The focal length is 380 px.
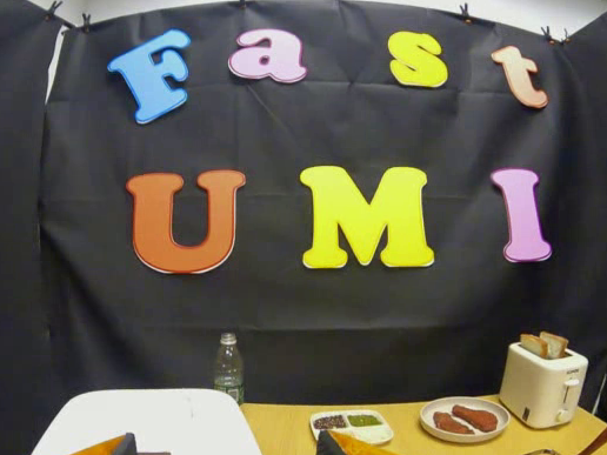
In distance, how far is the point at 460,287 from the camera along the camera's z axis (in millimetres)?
966

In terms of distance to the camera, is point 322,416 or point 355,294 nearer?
point 322,416

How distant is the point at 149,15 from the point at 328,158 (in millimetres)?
846

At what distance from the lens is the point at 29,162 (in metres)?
0.845

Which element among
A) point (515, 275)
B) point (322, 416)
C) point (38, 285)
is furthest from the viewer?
point (515, 275)

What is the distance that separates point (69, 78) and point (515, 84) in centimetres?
146.7

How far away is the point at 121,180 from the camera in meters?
0.971

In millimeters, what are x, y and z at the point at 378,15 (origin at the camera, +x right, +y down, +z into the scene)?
(287, -823, 1074)

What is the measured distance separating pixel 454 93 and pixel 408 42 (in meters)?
0.236

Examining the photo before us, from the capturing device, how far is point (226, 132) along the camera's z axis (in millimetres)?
1020

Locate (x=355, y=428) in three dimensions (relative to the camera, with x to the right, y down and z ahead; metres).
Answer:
(0.124, 0.456, 0.659)

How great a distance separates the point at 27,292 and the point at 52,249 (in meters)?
0.160

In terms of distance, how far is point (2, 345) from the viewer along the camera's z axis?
2.238 feet

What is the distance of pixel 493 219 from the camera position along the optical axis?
3.260 ft

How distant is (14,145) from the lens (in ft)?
2.599

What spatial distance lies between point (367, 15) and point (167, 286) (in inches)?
46.12

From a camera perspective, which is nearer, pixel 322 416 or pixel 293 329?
pixel 322 416

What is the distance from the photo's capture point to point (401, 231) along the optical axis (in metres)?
1.000

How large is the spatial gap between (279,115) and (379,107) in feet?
0.964

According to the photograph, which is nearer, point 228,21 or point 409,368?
point 409,368

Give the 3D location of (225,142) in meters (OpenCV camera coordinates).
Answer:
(-0.211, -0.275, 1.017)

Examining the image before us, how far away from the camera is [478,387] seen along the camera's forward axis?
0.935 m

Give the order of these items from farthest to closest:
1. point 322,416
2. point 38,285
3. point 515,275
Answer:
point 515,275
point 38,285
point 322,416
